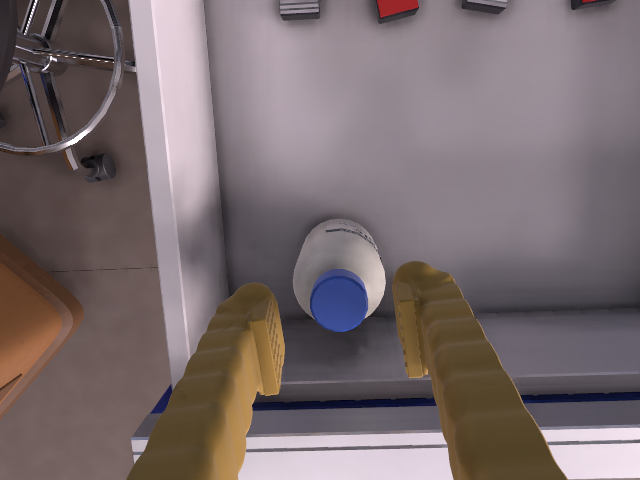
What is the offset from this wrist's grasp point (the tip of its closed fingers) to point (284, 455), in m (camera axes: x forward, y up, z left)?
(0.013, -0.069, 0.025)

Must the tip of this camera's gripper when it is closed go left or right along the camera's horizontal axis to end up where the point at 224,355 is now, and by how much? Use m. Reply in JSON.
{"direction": "left", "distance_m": 0.040}

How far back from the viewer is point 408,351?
0.196 meters

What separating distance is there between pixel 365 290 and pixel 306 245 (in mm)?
65

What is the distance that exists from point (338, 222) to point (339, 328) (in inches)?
3.90

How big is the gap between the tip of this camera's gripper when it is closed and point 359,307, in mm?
18

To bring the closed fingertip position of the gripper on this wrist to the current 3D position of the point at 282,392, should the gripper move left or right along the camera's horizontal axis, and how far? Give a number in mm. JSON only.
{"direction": "left", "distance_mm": 28}

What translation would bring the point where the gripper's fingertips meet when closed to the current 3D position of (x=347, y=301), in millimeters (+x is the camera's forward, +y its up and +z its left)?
(14, 6, -5)

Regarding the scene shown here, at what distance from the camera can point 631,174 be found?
0.339 m

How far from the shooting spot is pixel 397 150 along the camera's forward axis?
13.46 inches

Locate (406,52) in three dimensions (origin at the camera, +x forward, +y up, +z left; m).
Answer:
(0.330, 0.123, -0.057)

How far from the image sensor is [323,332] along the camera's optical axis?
1.112 ft

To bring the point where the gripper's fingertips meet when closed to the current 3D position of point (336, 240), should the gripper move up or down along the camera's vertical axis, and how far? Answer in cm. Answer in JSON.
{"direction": "up", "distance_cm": 3.6}

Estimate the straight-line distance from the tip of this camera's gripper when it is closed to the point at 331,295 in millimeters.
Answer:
16

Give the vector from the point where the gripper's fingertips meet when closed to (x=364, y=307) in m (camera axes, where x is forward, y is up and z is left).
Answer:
(0.014, 0.003, -0.014)

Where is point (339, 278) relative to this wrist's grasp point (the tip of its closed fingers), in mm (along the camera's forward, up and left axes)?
(12, 17, -1)

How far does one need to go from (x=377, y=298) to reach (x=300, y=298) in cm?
4.2

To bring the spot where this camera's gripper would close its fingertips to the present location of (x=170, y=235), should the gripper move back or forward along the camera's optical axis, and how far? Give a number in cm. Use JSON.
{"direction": "forward", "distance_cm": 2.6}

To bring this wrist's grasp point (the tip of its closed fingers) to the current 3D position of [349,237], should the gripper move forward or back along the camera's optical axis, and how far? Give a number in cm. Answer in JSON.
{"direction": "forward", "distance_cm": 5.1}

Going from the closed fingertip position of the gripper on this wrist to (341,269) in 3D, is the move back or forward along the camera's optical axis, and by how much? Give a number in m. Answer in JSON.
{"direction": "forward", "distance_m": 0.025}
